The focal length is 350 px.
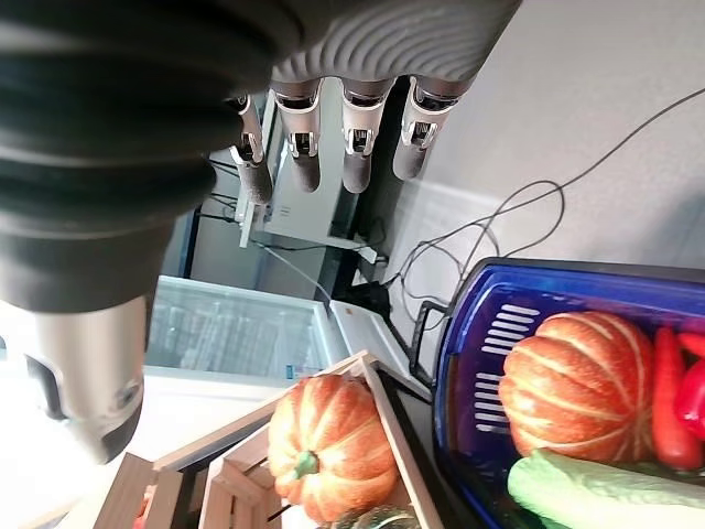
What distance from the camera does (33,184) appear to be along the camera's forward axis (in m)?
0.048

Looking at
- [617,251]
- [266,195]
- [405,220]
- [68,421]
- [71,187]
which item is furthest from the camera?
[405,220]

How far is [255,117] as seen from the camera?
12.8 centimetres

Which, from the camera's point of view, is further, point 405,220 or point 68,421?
point 405,220

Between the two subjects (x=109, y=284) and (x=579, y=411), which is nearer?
(x=109, y=284)

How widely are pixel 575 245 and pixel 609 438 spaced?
61.3cm

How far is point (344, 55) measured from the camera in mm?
83

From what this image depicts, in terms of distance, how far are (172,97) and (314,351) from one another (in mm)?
1251

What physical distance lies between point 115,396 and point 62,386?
0.035 ft

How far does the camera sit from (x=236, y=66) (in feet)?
0.198

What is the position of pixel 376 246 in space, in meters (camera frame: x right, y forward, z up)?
(0.234, 2.053, 0.206)

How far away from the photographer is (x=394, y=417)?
0.564 metres

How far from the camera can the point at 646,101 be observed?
777 millimetres

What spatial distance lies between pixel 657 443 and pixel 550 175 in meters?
0.791

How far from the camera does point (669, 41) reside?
0.746m

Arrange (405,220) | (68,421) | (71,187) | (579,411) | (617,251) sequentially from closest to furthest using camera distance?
(71,187)
(68,421)
(579,411)
(617,251)
(405,220)

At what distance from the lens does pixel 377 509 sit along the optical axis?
1.568 ft

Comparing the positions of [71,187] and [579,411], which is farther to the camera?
[579,411]

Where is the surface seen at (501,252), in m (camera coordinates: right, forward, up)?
(0.521, 1.102, 0.089)

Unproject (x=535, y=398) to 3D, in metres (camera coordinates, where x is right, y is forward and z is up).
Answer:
(0.264, 0.464, -0.156)

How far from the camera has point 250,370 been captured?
1.038m

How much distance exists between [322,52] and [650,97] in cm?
104.6

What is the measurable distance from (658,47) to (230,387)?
130.3cm
